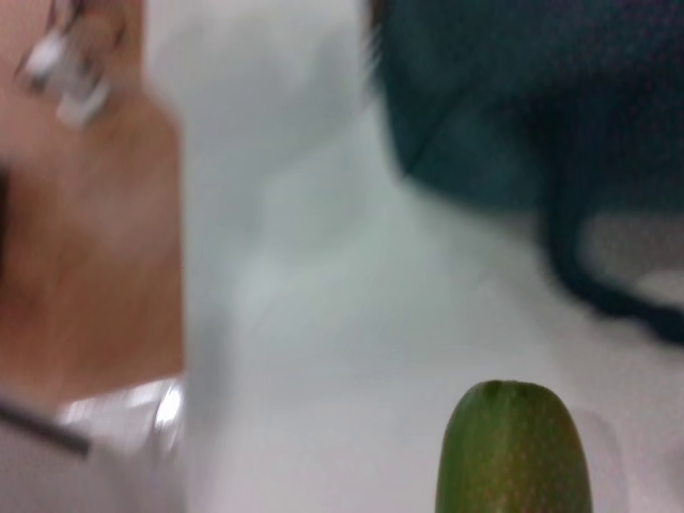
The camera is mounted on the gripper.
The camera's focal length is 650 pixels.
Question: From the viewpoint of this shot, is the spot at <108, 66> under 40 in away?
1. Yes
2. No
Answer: 2

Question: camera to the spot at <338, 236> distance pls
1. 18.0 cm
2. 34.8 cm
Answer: 2

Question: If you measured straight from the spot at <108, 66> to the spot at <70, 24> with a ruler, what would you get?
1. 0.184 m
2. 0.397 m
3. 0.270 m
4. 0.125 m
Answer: 1

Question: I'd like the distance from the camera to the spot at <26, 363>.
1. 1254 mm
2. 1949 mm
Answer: 1

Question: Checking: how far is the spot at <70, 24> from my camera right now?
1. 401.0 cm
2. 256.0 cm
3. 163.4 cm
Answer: 3

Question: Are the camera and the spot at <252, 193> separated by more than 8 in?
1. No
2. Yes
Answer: 2

